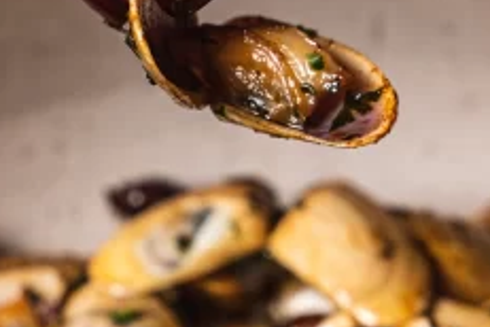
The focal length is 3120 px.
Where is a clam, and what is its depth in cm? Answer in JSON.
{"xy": [264, 75], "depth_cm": 32.6}
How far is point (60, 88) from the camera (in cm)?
40.6
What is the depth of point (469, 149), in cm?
41.6
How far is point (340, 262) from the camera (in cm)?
37.3
